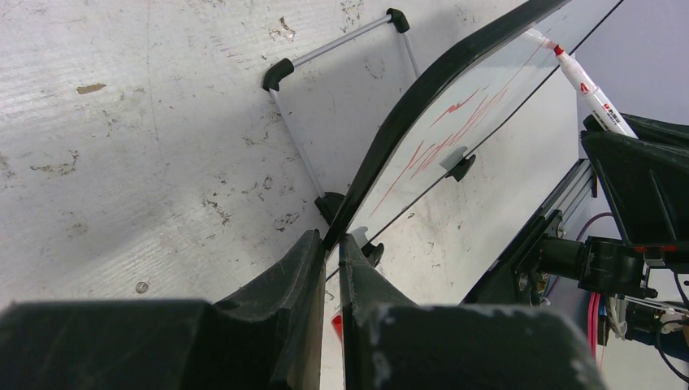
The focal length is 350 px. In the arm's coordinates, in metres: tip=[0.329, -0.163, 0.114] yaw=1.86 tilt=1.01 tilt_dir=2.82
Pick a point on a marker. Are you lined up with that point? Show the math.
Marker: pixel (608, 117)
Where the gripper would land if lowered vertically: (227, 210)
Offset right in the image ≈ 0.151 m
Offset up in the image ≈ 0.057 m
Image right, in the arm's axes = (cos(yaw), sin(yaw)) = (cos(1.86), sin(1.86)) = (-0.285, 0.958)
Image up, in the arm's axes = (-sin(yaw), cos(yaw)) = (-0.958, -0.285)
Move = offset right × image right + offset up × image up = 0.151 × (-0.285, 0.958) + 0.057 × (-0.958, -0.285) = (-0.098, 0.128) m
Goal = tip + move = (0.329, -0.163) + (-0.098, 0.128) = (0.231, -0.035) m
Distance to move = √((-0.098)² + 0.128²) = 0.161 m
Lined up (within 0.02 m)? 0.161 ≥ 0.02, so no
